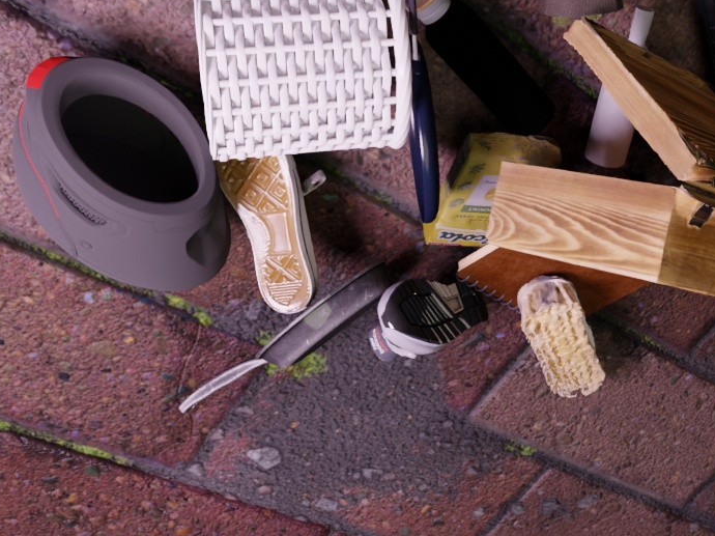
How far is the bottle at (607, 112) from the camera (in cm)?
113.9
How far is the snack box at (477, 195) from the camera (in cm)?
113.5
